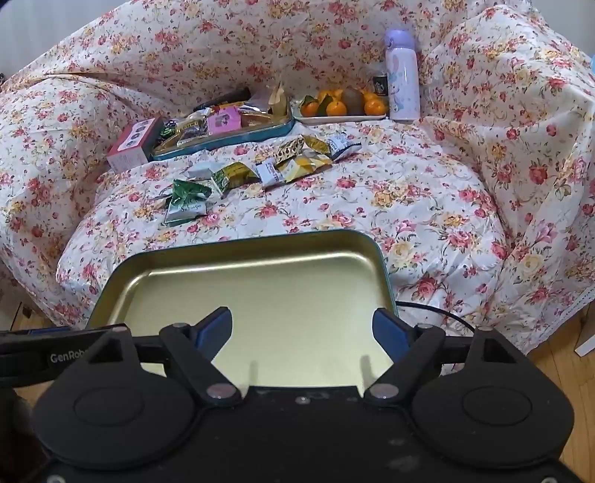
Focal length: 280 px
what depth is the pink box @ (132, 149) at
18.4 inches
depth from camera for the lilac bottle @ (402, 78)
17.3 inches
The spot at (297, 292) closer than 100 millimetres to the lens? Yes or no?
No
